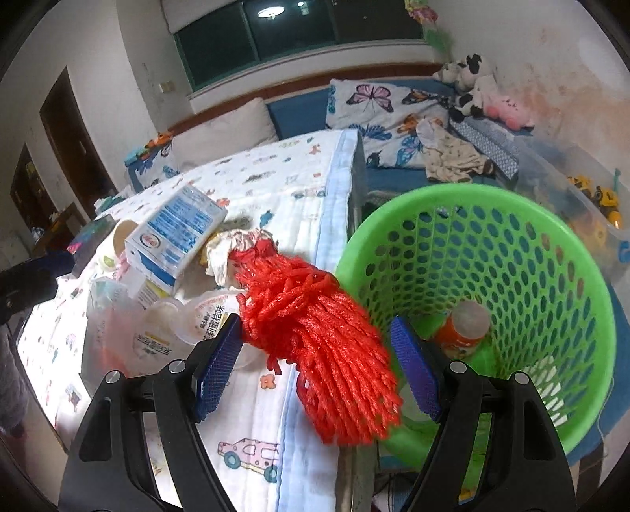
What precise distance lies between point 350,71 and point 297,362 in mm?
1564

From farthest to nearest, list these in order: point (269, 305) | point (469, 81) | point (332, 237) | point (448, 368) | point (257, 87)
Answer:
point (257, 87)
point (469, 81)
point (332, 237)
point (269, 305)
point (448, 368)

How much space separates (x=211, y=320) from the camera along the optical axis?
0.16 metres

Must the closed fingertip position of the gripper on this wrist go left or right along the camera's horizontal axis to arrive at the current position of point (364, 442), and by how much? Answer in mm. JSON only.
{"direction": "right", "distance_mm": 19}

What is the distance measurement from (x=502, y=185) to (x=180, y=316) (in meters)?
0.99

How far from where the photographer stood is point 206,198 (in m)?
0.25

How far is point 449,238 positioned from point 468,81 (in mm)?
1057

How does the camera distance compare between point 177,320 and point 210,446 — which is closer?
point 210,446

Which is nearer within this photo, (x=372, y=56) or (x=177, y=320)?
(x=177, y=320)

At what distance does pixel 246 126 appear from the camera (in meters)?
1.05

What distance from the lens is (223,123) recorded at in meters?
1.05

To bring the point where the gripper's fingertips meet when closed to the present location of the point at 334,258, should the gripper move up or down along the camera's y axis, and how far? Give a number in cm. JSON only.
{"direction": "up", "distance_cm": 3.3}

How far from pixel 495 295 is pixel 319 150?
38.0 centimetres

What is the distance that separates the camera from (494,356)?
10.85 inches

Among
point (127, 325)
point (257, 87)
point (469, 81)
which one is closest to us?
point (127, 325)

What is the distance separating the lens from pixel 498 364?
0.26m

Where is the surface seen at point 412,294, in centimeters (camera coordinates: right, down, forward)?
(12.9, 5.4, 30.7)

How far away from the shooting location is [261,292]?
113 millimetres

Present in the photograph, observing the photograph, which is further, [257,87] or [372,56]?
[257,87]

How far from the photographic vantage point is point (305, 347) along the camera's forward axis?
104 millimetres

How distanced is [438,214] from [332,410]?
0.720ft

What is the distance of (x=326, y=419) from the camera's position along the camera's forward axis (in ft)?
0.28

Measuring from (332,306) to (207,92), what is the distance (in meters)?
2.27

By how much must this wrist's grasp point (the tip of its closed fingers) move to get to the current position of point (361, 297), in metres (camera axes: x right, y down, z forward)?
(0.034, -0.003, 0.055)

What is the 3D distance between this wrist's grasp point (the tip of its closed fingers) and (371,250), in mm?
89

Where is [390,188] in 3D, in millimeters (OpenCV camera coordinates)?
(268, -236, 829)

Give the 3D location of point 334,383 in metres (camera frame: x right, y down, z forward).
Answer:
(0.007, 0.054, 0.091)
